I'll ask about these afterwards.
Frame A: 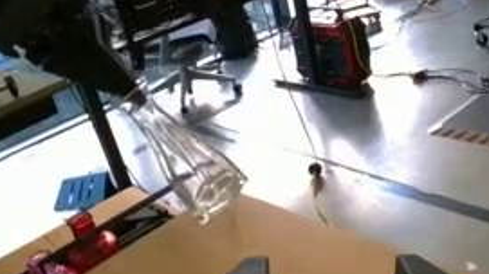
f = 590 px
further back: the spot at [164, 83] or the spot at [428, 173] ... spot at [164, 83]
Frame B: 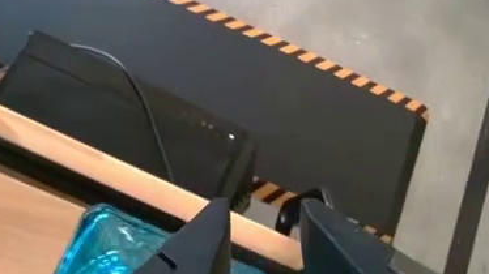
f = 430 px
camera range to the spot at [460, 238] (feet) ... 4.4
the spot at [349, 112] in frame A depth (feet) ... 10.4
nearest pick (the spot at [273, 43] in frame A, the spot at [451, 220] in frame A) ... spot at [451, 220] in frame A
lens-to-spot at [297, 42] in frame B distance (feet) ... 4.7
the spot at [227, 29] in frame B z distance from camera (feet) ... 4.4
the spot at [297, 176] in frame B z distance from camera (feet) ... 4.1
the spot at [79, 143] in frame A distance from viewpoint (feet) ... 11.5
